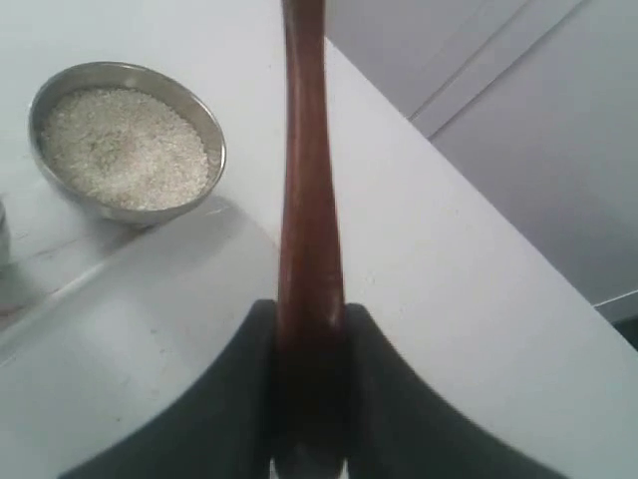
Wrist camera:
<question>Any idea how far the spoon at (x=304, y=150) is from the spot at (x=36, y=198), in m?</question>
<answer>0.363 m</answer>
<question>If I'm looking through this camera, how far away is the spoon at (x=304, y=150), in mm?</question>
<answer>108 mm</answer>
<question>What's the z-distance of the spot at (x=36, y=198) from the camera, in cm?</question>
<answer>39.6 cm</answer>
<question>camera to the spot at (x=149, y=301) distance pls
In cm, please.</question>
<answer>39.3 cm</answer>
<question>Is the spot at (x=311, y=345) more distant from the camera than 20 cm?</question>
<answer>no</answer>
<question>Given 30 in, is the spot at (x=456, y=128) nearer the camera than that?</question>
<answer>no</answer>
